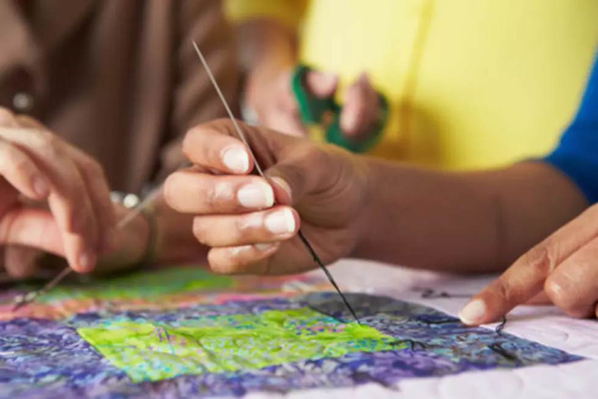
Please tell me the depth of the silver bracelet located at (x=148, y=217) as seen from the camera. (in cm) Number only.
53.6
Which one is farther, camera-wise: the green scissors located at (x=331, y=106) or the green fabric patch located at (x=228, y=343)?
green scissors
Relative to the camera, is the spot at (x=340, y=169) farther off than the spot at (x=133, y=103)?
no
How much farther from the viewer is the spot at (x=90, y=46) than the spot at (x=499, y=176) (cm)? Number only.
16.1
